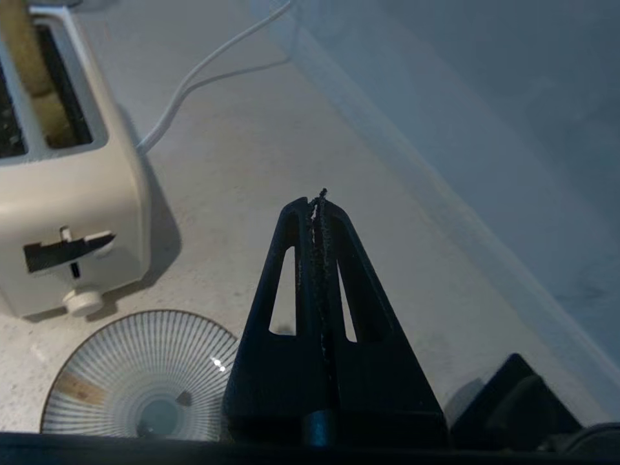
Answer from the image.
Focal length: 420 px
how far between the surface at (224, 172) and the bread at (27, 65)
Tell me briefly.

Best guess: 9.9 in.

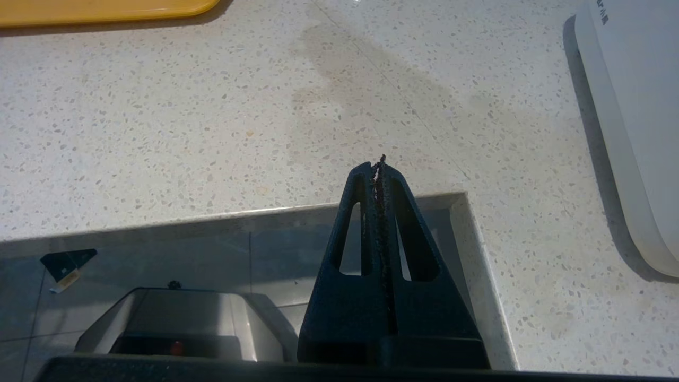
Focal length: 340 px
how far between the white appliance at (632, 117) and the surface at (649, 53)
Tell me briefly.

Best guess: 1.4 in.

